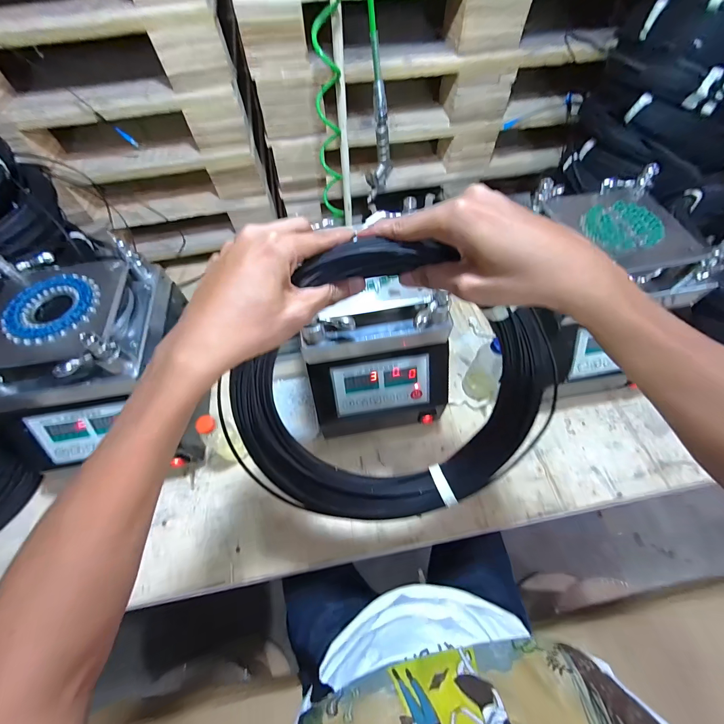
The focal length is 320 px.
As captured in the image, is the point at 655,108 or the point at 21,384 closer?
the point at 21,384

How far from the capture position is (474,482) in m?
0.353

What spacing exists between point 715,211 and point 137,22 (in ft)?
3.630

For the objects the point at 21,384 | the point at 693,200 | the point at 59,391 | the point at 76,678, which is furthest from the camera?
the point at 693,200

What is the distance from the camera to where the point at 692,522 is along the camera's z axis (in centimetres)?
105.1

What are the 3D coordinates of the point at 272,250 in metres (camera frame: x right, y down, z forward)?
(-0.062, -0.077, 0.220)

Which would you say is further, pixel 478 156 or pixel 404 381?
pixel 478 156

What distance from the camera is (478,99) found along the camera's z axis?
0.745 meters

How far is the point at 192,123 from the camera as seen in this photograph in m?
0.694

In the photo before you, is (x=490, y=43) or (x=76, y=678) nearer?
(x=76, y=678)

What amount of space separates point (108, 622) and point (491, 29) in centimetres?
104.7

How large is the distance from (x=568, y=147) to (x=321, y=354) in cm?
82.4

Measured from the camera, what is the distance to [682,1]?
515 millimetres

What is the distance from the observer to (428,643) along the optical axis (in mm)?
387

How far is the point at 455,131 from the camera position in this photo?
0.797m

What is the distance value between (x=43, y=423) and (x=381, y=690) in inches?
21.80

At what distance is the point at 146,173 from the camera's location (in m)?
0.804

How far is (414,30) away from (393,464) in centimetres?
114.3

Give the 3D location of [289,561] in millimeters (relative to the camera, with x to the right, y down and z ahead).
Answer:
(-117, 323, 515)

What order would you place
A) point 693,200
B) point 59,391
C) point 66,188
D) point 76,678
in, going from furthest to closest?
point 66,188
point 693,200
point 59,391
point 76,678

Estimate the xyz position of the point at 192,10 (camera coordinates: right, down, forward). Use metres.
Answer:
(-0.301, -0.624, 0.565)

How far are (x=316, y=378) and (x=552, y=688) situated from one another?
40.0 centimetres

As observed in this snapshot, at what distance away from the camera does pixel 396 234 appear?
0.244m
